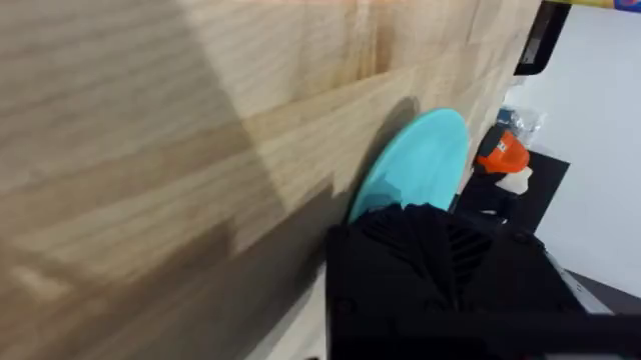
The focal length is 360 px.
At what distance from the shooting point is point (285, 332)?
16.7 cm

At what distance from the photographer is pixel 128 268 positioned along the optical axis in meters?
0.073

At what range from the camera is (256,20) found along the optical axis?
0.258 ft

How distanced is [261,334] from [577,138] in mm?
2466

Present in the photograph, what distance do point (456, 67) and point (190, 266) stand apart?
0.857 feet

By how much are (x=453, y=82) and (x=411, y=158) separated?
0.134 m

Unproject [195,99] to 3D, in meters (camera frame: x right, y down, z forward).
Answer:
(-0.024, -0.017, 0.072)

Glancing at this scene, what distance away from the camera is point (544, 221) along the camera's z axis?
2.245 m

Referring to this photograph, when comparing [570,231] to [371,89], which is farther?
[570,231]

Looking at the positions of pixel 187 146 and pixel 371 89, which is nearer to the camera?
pixel 187 146

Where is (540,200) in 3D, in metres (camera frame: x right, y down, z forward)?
(1.269, 0.096, 2.077)

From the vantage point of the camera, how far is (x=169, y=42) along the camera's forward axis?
63mm

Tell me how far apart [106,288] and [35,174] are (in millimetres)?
28

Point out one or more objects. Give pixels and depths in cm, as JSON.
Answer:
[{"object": "teal plate", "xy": [416, 161], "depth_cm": 19.5}]

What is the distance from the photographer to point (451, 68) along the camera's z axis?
0.266 metres

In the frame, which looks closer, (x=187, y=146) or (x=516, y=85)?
(x=187, y=146)

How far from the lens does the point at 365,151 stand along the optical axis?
17.9cm

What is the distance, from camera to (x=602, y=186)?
206.5 cm
